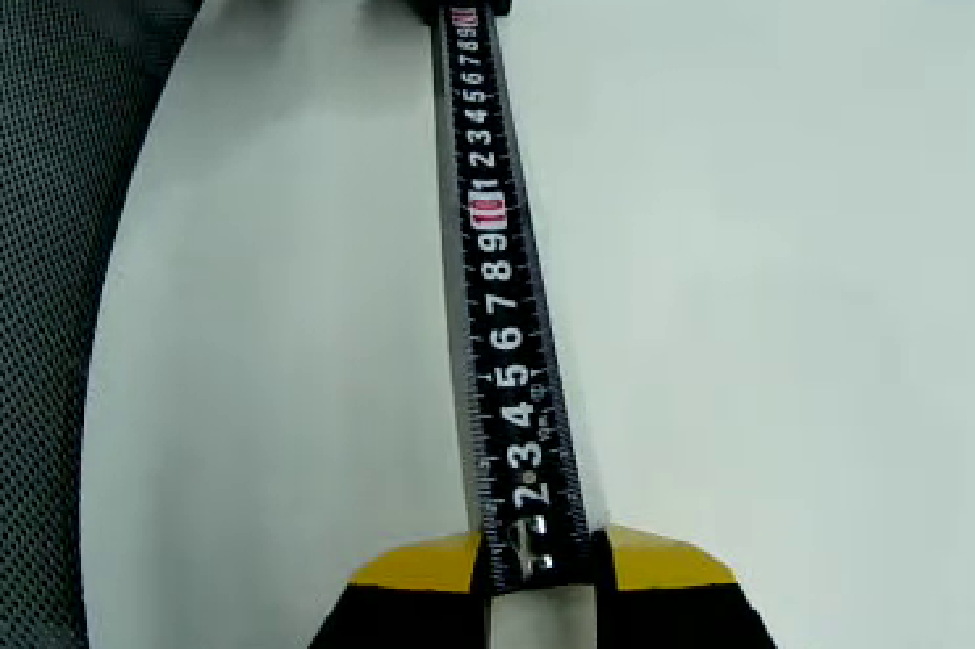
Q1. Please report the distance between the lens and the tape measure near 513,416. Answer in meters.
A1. around 0.13 m

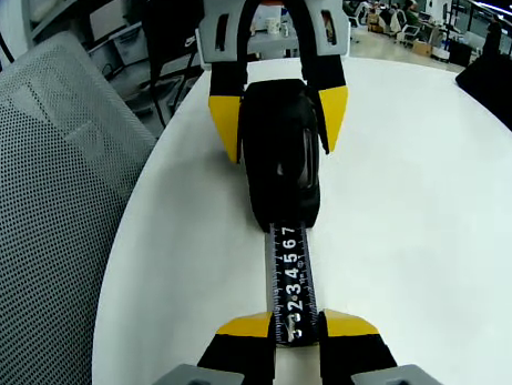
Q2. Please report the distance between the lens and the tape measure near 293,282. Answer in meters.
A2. around 0.13 m

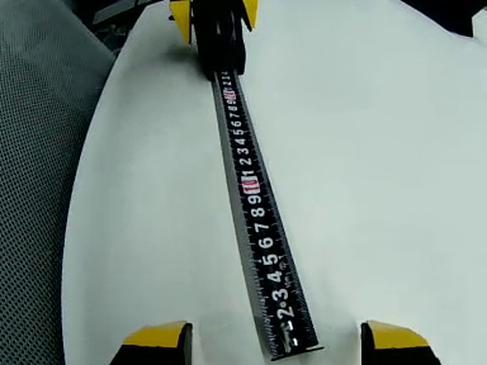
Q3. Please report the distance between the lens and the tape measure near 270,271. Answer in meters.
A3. around 0.14 m

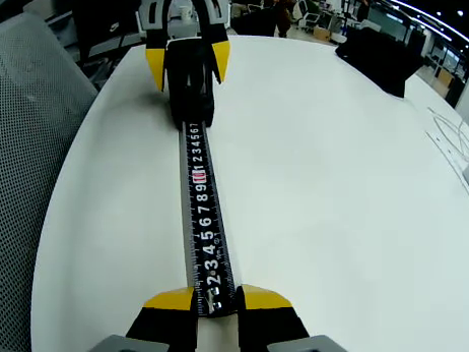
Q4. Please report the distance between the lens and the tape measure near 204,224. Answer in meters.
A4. around 0.15 m

